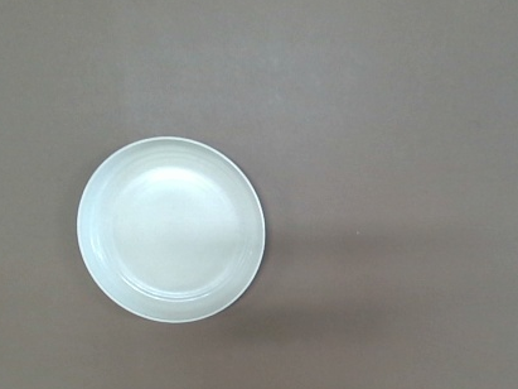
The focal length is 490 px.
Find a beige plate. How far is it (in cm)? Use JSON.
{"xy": [169, 227], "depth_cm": 53.5}
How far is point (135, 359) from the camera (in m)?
0.574
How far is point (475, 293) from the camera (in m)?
0.556
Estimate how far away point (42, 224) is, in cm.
53.9
